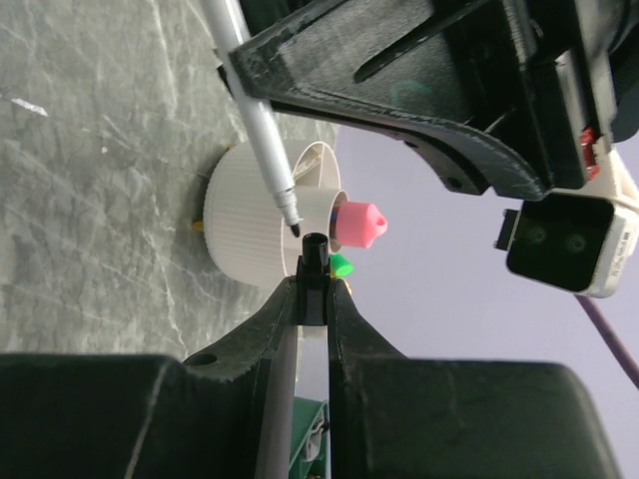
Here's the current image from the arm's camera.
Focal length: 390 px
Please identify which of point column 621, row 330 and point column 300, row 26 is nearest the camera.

point column 300, row 26

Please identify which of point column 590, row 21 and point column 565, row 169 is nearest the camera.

point column 590, row 21

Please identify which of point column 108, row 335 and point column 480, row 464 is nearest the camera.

point column 480, row 464

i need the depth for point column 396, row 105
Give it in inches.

5.0

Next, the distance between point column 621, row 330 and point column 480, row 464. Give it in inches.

25.7

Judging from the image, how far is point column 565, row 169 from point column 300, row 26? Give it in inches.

4.2

